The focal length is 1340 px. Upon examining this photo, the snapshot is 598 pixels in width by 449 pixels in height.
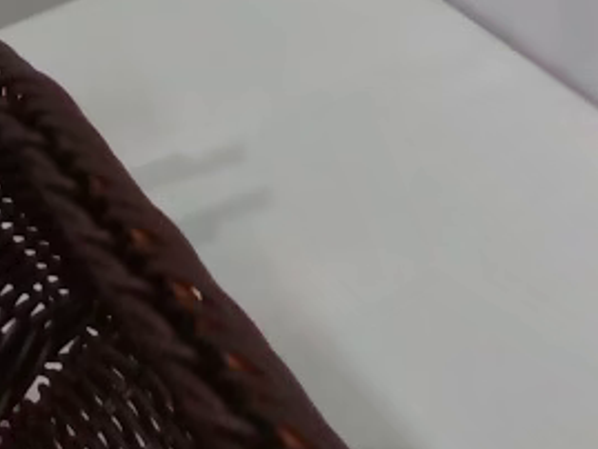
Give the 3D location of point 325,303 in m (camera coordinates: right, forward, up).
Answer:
(0.011, 0.578, -0.034)

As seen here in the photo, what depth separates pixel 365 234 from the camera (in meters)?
0.610

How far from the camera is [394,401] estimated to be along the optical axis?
522 millimetres

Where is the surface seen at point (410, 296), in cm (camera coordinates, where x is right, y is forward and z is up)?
(4.6, 56.8, -3.0)

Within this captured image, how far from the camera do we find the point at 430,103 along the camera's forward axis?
0.683 meters

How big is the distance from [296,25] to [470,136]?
176mm

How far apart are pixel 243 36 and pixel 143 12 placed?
3.65 inches

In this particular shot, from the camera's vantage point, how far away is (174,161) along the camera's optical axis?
2.289 feet

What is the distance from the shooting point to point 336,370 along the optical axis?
0.544 metres

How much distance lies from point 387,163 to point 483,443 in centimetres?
19.0

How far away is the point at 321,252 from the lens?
0.607 meters

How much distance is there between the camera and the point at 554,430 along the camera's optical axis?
492 millimetres

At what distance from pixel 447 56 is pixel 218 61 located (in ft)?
0.451

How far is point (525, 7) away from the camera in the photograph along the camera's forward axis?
669 millimetres

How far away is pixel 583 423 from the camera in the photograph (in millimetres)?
490

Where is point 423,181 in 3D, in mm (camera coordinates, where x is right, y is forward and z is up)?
(57, 631, 20)

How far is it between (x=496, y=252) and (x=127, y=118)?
0.256m

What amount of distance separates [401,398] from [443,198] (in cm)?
12.5
